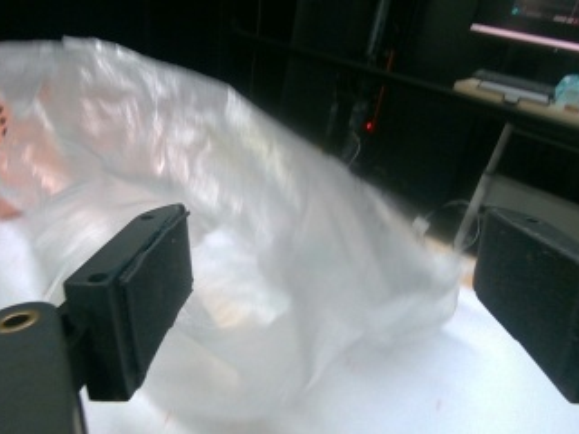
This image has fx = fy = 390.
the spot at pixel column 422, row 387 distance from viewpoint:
1.0 feet
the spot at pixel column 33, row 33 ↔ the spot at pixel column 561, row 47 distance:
5.6 feet
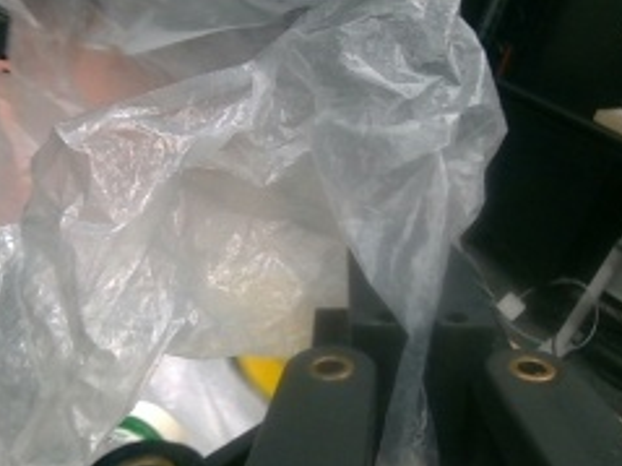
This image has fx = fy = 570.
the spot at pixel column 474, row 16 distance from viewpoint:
6.3 feet
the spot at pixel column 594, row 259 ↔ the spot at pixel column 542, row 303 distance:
0.8 feet
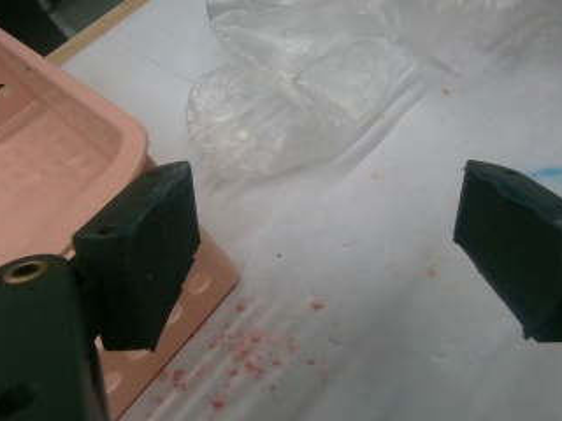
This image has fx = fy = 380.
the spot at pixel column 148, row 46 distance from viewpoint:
1.1 feet
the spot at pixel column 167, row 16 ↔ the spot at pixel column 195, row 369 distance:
1.0 feet
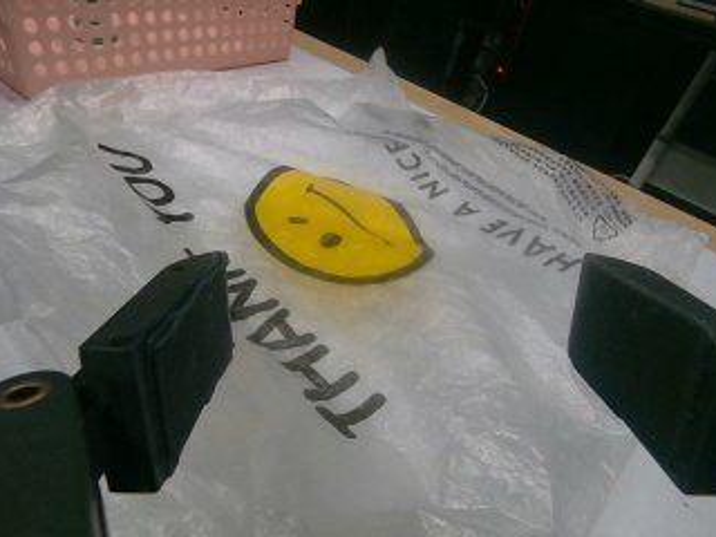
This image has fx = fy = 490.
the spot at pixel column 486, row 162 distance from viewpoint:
1.1 feet
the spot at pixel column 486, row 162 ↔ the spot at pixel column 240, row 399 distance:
0.7 feet
